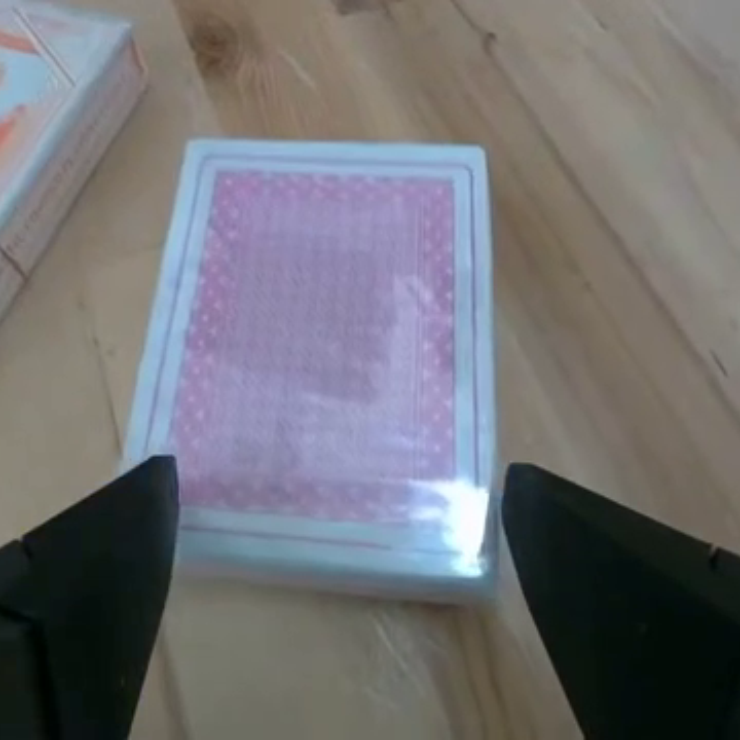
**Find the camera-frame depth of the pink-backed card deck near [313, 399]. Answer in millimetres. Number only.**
122

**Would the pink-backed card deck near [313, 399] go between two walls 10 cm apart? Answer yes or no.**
yes

